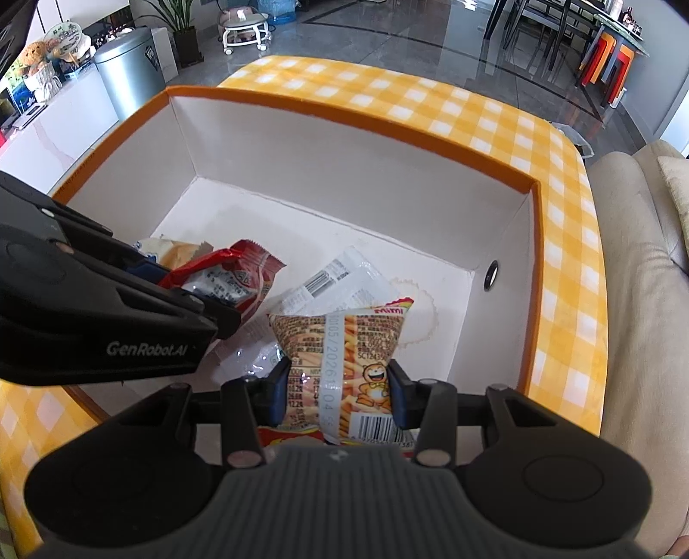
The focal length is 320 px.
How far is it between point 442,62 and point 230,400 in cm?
188.4

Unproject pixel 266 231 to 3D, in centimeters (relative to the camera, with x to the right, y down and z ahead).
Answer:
(-6.2, -5.0, 26.7)

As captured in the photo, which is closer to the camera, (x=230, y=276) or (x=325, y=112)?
(x=230, y=276)

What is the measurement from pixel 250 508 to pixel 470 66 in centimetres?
198.8

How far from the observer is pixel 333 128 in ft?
0.622

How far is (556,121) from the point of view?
1.191m

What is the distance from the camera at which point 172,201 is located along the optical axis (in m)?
0.273

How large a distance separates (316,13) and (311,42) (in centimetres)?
76.3

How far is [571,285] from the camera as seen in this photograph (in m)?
0.257

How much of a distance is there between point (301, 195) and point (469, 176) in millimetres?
139

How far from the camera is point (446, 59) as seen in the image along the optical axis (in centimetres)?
138.4

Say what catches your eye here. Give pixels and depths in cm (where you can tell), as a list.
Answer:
- Mimi packet (344,344): 12.6 cm
- metal bin (128,64): 74.9 cm
- red packet (241,270): 13.8 cm
- white barcode packet (339,280): 23.6 cm
- potted plant (176,21)

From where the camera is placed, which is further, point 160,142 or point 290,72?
point 290,72

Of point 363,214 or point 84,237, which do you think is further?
point 363,214

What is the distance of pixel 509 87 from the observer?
1.295 metres

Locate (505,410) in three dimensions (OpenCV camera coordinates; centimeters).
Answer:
(4.3, 3.1, 7.2)

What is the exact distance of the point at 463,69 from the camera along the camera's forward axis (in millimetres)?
1338

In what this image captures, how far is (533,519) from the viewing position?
0.117 feet
